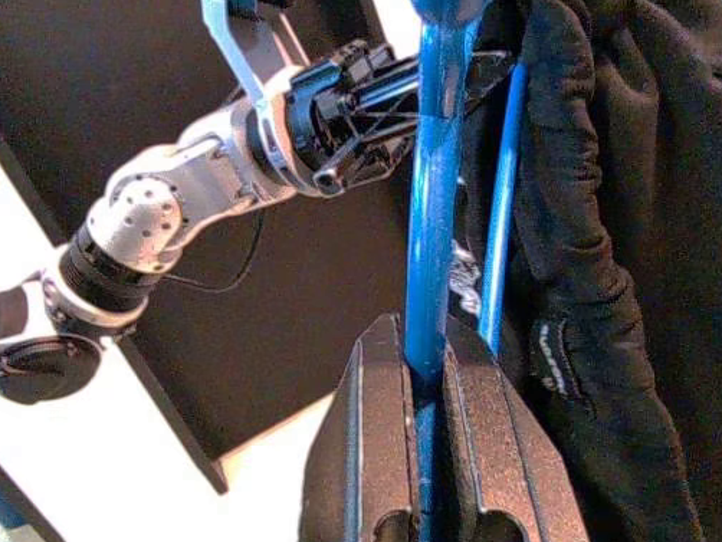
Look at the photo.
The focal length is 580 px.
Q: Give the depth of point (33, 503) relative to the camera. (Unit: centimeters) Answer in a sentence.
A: In camera coordinates, point (33, 503) has a depth of 103.4 centimeters.
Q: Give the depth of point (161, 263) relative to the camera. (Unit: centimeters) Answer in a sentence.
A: In camera coordinates, point (161, 263) has a depth of 36.7 centimeters.
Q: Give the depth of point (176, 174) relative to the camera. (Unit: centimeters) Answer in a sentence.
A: In camera coordinates, point (176, 174) has a depth of 32.6 centimeters.
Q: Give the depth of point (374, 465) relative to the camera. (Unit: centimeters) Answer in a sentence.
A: In camera coordinates, point (374, 465) has a depth of 6.8 centimeters.
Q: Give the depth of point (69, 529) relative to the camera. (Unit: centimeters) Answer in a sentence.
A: In camera coordinates, point (69, 529) has a depth of 104.1 centimeters.
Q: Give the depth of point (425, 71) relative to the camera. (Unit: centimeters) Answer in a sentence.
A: In camera coordinates, point (425, 71) has a depth of 7.4 centimeters.
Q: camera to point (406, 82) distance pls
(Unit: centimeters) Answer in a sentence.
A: Measured from the camera, point (406, 82) is 25.7 centimeters away.
